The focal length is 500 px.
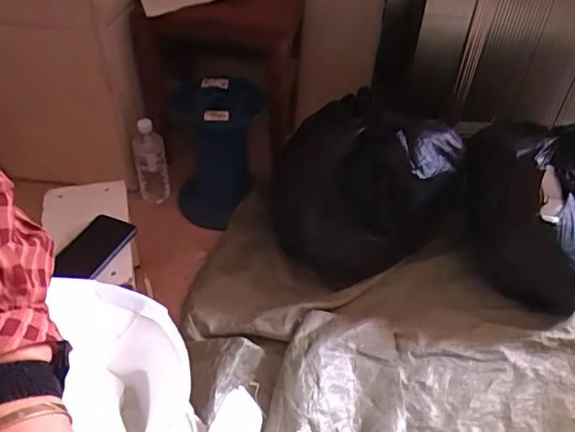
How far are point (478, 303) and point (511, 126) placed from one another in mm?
385

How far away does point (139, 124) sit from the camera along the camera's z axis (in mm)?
1044

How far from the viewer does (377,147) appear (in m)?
0.90

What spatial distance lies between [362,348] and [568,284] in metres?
0.43

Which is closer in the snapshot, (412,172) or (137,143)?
(412,172)

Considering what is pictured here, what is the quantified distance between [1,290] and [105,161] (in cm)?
85.6

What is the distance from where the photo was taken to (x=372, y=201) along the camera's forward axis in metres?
0.97

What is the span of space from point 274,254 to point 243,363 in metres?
0.28

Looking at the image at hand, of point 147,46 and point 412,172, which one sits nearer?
point 412,172

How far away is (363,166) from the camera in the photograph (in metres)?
0.94

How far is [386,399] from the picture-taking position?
865 millimetres

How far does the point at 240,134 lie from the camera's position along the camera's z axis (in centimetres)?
99.9

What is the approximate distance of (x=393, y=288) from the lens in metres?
1.04

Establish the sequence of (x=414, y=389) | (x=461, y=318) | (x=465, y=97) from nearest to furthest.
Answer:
(x=414, y=389)
(x=461, y=318)
(x=465, y=97)

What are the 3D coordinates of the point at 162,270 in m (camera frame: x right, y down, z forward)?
(-0.250, 0.109, 1.001)

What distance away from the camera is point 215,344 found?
858 millimetres

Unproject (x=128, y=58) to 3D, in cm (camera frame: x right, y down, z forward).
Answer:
(-32.2, -31.9, 100.9)

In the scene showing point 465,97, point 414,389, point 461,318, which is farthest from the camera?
point 465,97

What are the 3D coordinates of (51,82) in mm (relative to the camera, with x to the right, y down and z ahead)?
(-464, -262, 978)

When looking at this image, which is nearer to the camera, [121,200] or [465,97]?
[121,200]

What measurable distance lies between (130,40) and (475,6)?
2.473 ft

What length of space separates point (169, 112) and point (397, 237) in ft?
1.80

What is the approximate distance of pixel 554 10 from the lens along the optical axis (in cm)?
110.1
